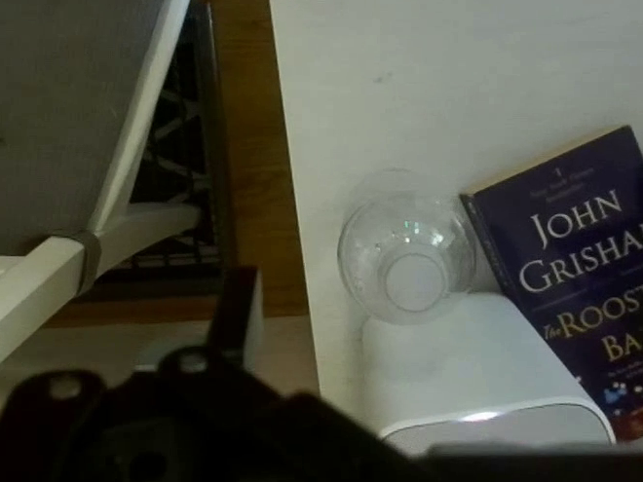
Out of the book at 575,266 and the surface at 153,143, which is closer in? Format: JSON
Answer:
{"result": "book at 575,266"}
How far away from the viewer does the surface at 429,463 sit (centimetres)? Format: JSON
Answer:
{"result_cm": 9.4}
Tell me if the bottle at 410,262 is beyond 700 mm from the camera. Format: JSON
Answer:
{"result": false}
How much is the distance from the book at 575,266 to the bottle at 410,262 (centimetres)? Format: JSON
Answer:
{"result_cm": 20.2}
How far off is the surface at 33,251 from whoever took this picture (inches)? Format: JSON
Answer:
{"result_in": 24.8}
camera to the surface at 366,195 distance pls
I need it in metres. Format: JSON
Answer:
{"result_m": 0.469}
